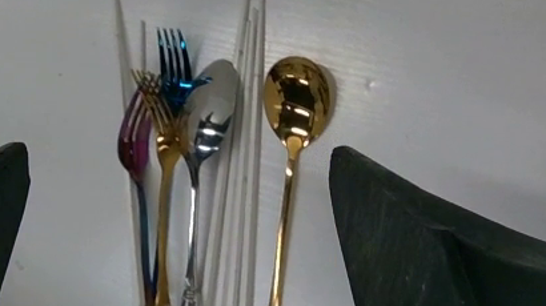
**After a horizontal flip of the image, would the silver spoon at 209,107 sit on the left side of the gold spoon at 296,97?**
no

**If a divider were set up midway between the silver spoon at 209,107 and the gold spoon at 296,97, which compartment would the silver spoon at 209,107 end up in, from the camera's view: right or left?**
left

